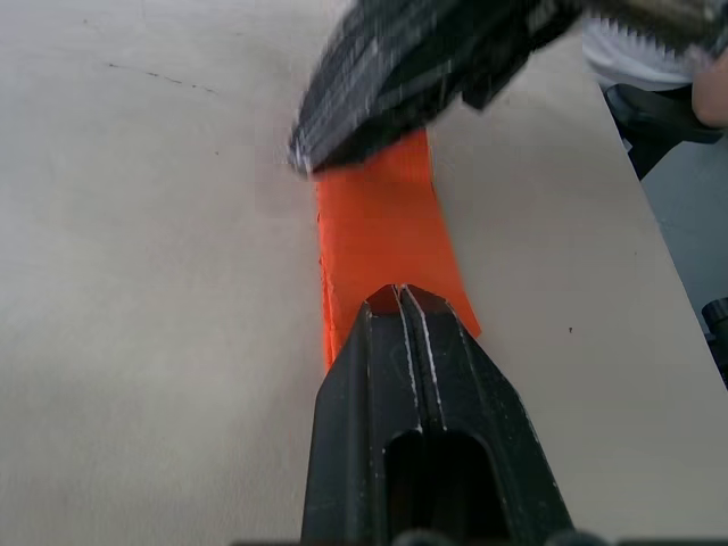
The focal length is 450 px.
Figure out the depth difference between point (137, 30) and the closer point (159, 461)
In inches, please. Roughly is fine.
~3 inches
Estimate the distance from the camera to point (178, 302). In inches, please. Roughly is fine.
~4 inches
Point (51, 322) and point (112, 48): which of them is farther from the lens?
point (112, 48)
distance from camera to point (489, 85)? In inches, please. Roughly is fine.
~5 inches
What's the camera depth reading for point (346, 249)? In inches, please. Roughly is fine.
~4 inches
How far is it from point (346, 249) over to point (489, 85)? In inches, please. Roughly is fine.
~3 inches
Measure the straight-line distance from point (112, 48) to point (51, 322). In inches, please. Roughly is fine.
~4 inches
